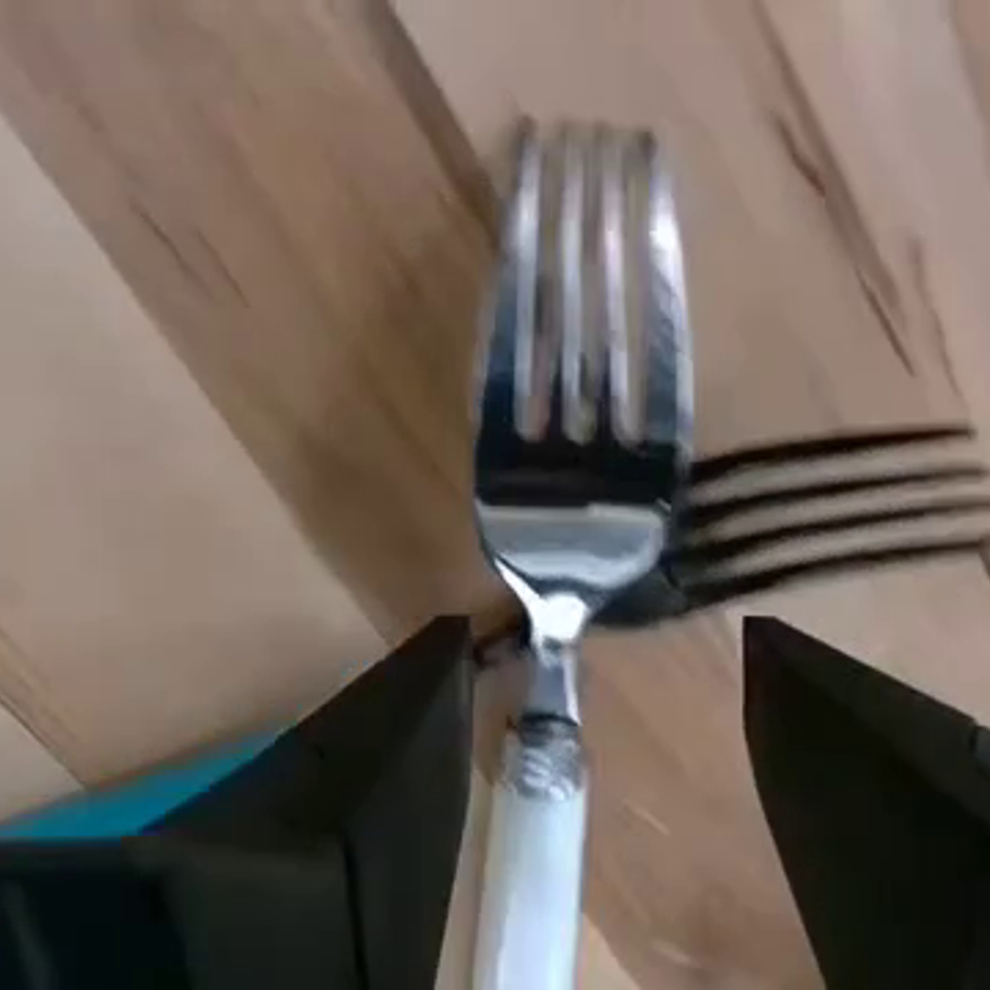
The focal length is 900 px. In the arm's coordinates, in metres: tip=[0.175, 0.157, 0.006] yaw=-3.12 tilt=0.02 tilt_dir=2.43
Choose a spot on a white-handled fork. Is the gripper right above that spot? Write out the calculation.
White-handled fork: at (565, 496)
Spot straight below the gripper: (613, 621)
Error right in the picture: about -0.007 m
Error up in the picture: about 0.018 m
Picture right, in the arm's axes = (cos(yaw), sin(yaw)) = (cos(-3.12), sin(-3.12)) = (-1.000, -0.022)
Picture up, in the arm's axes = (-sin(yaw), cos(yaw)) = (0.022, -1.000)
Move = error right * picture right + error up * picture up = -0.007 * (-1.000, -0.022) + 0.018 * (0.022, -1.000) = (0.007, -0.018) m
Goal = tip + move = (0.175, 0.157) + (0.007, -0.018) = (0.182, 0.139) m
Distance to move = sqrt(0.007^2 + (-0.018)^2) = 0.019 m
Lined up (within 0.02 m)? 0.019 < 0.02, so yes
